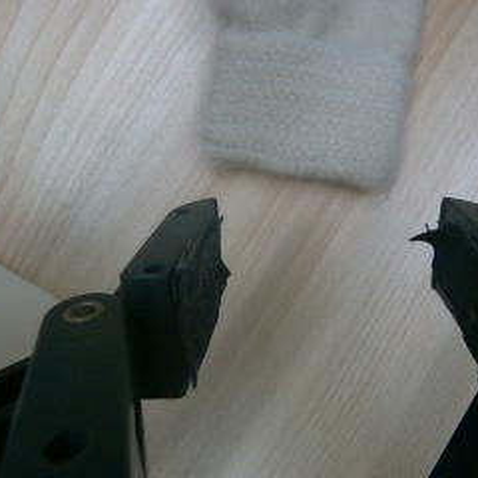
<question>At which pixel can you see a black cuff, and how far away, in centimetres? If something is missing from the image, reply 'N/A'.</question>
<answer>N/A</answer>
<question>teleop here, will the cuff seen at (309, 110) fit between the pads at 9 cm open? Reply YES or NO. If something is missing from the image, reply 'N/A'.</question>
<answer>YES</answer>
